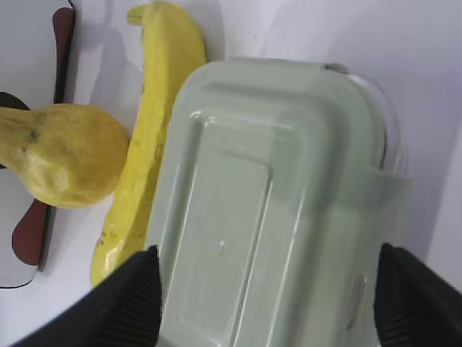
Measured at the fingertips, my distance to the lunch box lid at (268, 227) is 3.9 centimetres.
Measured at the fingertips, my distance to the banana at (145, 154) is 14.7 centimetres.
